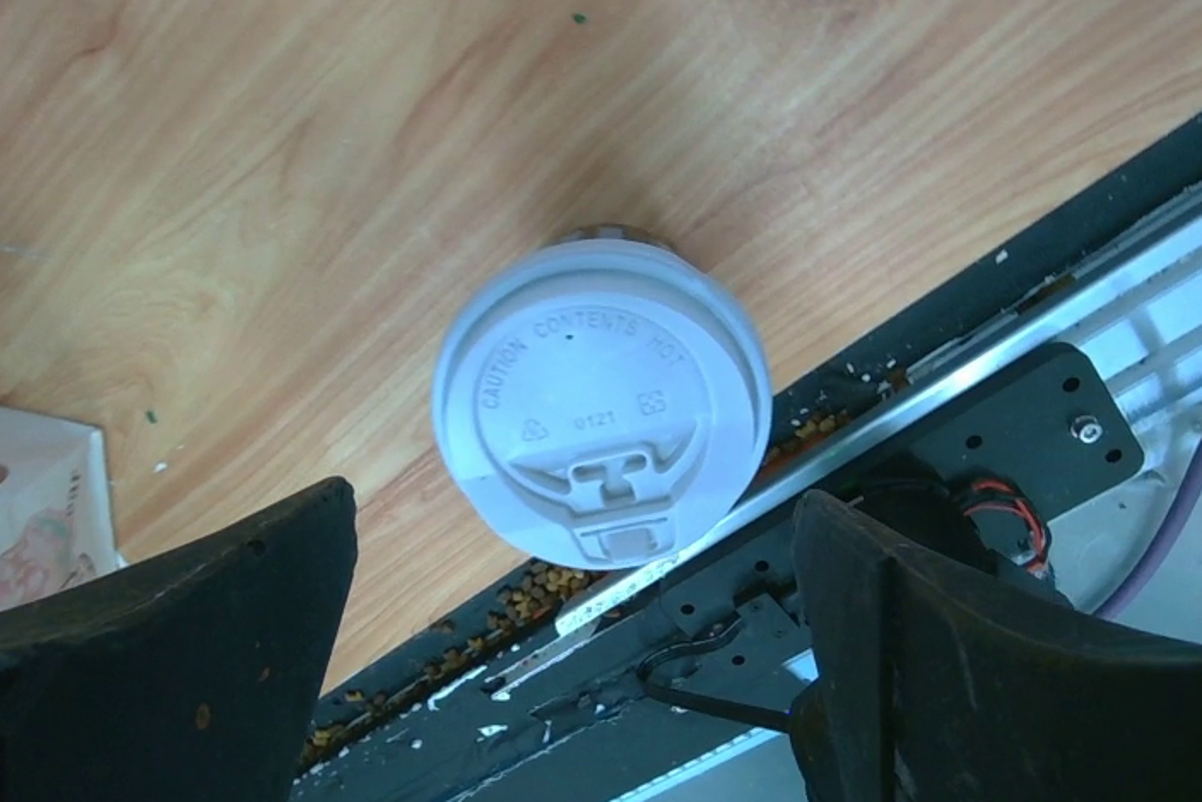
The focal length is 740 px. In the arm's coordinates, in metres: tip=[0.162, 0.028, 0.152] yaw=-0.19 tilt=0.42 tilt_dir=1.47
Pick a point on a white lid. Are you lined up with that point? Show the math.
White lid: at (601, 383)
Spot straight below the gripper: (584, 412)
Gap right in the image ≈ 0.004 m
Gap up in the image ≈ 0.008 m
Image right, in the arm's axes = (cos(yaw), sin(yaw)) = (cos(-0.19), sin(-0.19)) = (0.982, -0.189)
Image up, in the arm's axes = (-sin(yaw), cos(yaw)) = (0.189, 0.982)
Move = gap right · image right + gap up · image up = 0.004 · (0.982, -0.189) + 0.008 · (0.189, 0.982) = (0.005, 0.007) m
Goal = tip + move = (0.162, 0.028) + (0.005, 0.007) = (0.167, 0.035) m
Distance to move = √(0.005² + 0.007²) = 0.009 m
Lined up (within 0.02 m)? 0.009 < 0.02, so yes
